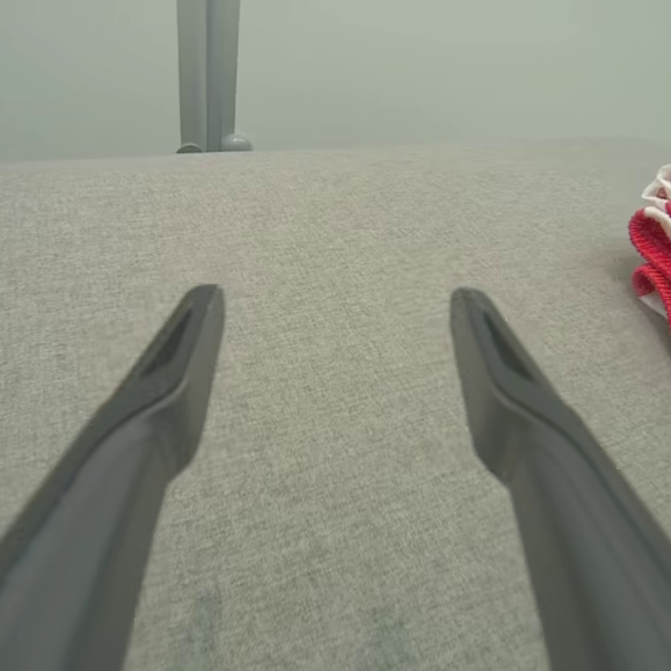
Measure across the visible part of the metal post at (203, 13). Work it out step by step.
Physical size ≈ 7.0 cm
Opposite edges: (177, 14), (238, 13)
Size in the image = √((238 - 177)² + (14 - 13)²) = 61 px
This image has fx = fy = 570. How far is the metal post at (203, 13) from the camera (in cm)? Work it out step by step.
Distance = focal length × physical size / size in the image = 570 × 7.0 / 61 = 65.4 cm
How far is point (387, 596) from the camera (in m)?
0.156
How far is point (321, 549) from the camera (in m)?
0.163
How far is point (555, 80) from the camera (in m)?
0.885
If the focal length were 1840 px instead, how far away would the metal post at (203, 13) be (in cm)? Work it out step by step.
Distance = focal length × physical size / size in the image = 1840 × 7.0 / 61 = 211.1 cm
